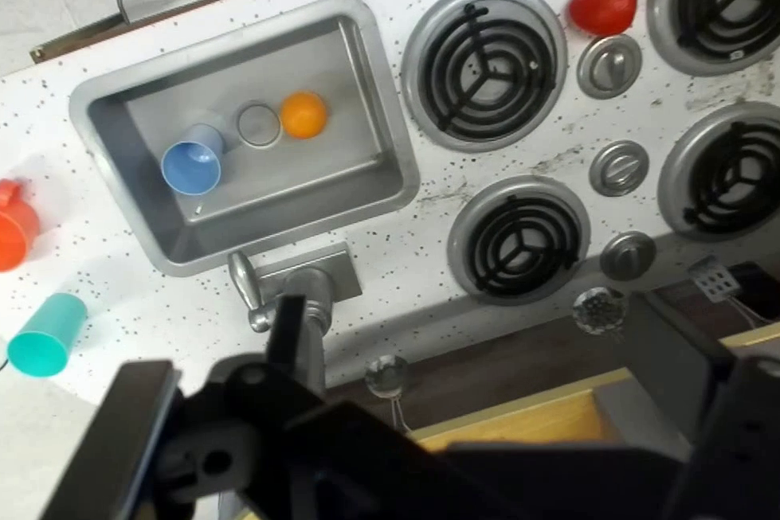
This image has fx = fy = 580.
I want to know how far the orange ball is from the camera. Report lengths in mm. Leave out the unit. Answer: 501
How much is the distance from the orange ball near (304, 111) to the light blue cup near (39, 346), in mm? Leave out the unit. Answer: 292
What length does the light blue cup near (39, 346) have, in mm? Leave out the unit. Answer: 76
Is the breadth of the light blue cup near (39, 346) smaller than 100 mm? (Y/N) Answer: Y.
